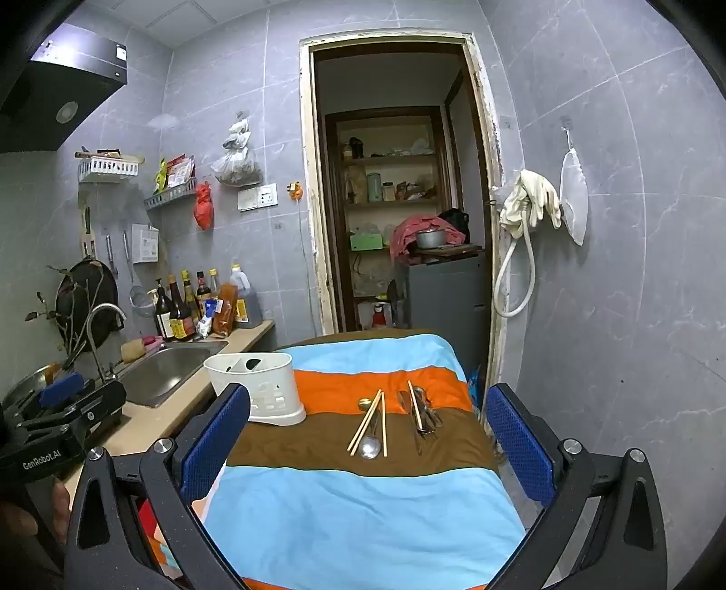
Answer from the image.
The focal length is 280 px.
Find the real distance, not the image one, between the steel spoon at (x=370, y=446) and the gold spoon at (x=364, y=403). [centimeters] 12.2 centimeters
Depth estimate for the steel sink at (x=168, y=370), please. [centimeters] 87.7 centimeters
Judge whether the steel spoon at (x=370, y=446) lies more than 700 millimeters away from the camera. no
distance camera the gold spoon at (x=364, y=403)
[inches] 20.6 inches
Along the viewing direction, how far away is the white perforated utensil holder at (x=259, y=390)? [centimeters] 45.8 centimeters
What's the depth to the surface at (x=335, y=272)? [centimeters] 118.5 centimeters
